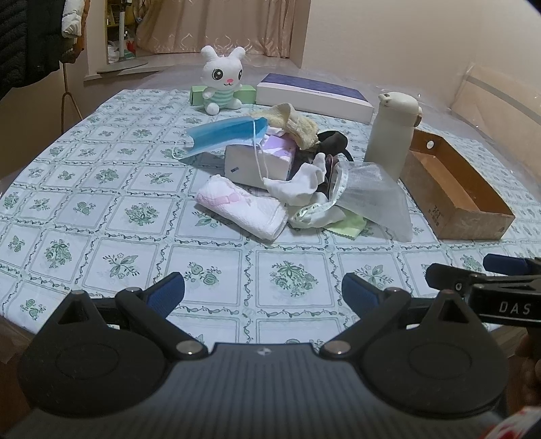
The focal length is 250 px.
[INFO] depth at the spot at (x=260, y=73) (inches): 42.5
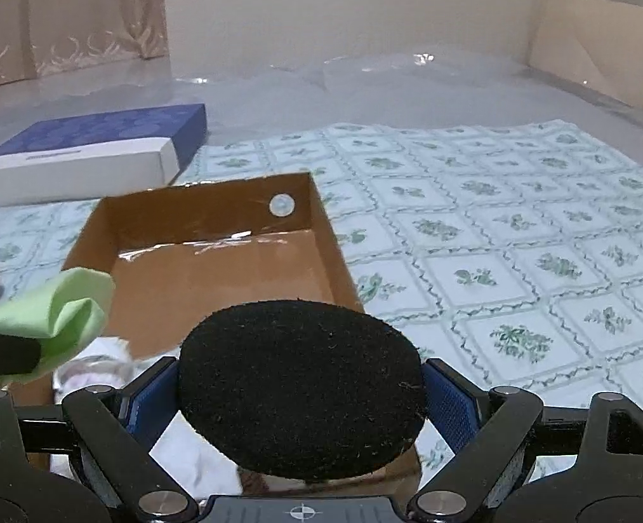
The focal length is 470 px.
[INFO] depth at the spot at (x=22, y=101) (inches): 50.4
